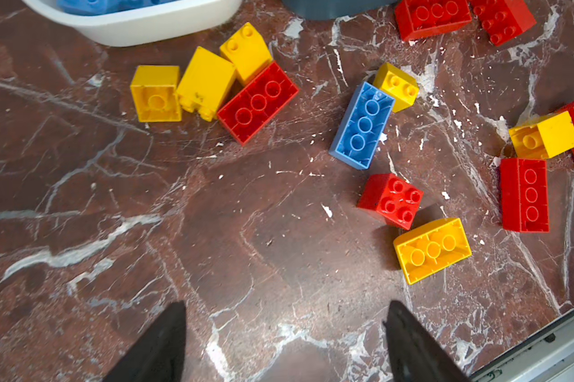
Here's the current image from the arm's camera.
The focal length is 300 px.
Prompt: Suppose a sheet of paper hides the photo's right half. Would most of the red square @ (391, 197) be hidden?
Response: yes

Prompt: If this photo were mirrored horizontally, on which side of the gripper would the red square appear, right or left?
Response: left

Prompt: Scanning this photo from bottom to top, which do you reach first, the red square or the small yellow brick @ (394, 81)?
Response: the red square

